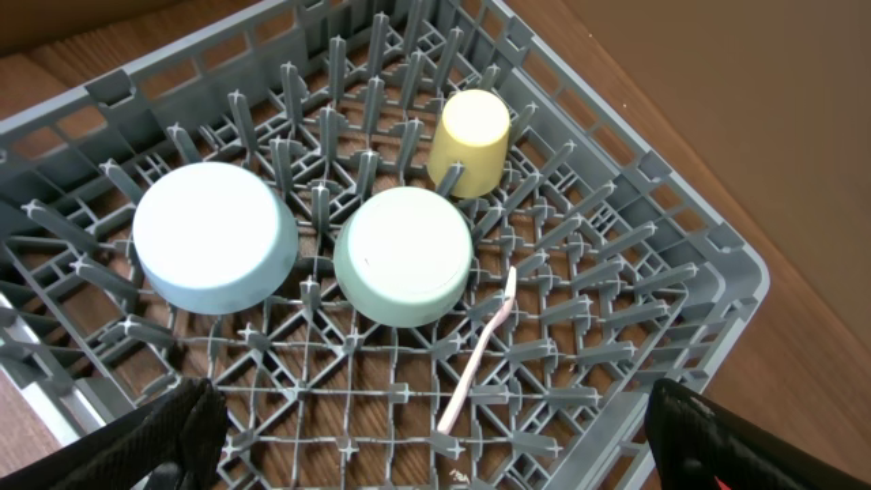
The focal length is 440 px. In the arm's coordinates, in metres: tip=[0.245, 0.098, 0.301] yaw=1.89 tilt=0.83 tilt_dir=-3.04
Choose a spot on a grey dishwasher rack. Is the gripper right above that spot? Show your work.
Grey dishwasher rack: at (653, 178)
Going straight down, the gripper lands at: (354, 406)
Gap right in the image ≈ 0.274 m
Gap up in the image ≈ 0.213 m
Image right, in the arm's axes = (cos(yaw), sin(yaw)) = (cos(1.89), sin(1.89)) = (-0.314, 0.949)
Image up, in the arm's axes = (-sin(yaw), cos(yaw)) = (-0.949, -0.314)
Move = gap right · image right + gap up · image up = 0.274 · (-0.314, 0.949) + 0.213 · (-0.949, -0.314) = (-0.288, 0.193) m
Goal = tip + move = (0.245, 0.098) + (-0.288, 0.193) = (-0.043, 0.291) m
Distance to move = √((-0.288)² + 0.193²) = 0.347 m
Lined up (within 0.02 m)? 0.347 ≥ 0.02, so no
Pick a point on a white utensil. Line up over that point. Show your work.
White utensil: at (477, 360)
Going straight down, the gripper lands at: (354, 406)
Gap right in the image ≈ 0.100 m
Gap up in the image ≈ 0.038 m
Image right, in the arm's axes = (cos(yaw), sin(yaw)) = (cos(1.89), sin(1.89)) = (-0.314, 0.949)
Image up, in the arm's axes = (-sin(yaw), cos(yaw)) = (-0.949, -0.314)
Move = gap right · image right + gap up · image up = 0.100 · (-0.314, 0.949) + 0.038 · (-0.949, -0.314) = (-0.067, 0.083) m
Goal = tip + move = (0.245, 0.098) + (-0.067, 0.083) = (0.178, 0.181) m
Distance to move = √((-0.067)² + 0.083²) = 0.107 m
Already lined up (within 0.02 m)? 0.107 ≥ 0.02, so no
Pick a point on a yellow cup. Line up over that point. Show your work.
Yellow cup: at (472, 135)
Going straight down, the gripper lands at: (354, 406)
Gap right in the image ≈ 0.078 m
Gap up in the image ≈ 0.213 m
Image right, in the arm's axes = (cos(yaw), sin(yaw)) = (cos(1.89), sin(1.89)) = (-0.314, 0.949)
Image up, in the arm's axes = (-sin(yaw), cos(yaw)) = (-0.949, -0.314)
Move = gap right · image right + gap up · image up = 0.078 · (-0.314, 0.949) + 0.213 · (-0.949, -0.314) = (-0.227, 0.007) m
Goal = tip + move = (0.245, 0.098) + (-0.227, 0.007) = (0.018, 0.105) m
Distance to move = √((-0.227)² + 0.007²) = 0.227 m
Already lined up (within 0.02 m)? 0.227 ≥ 0.02, so no
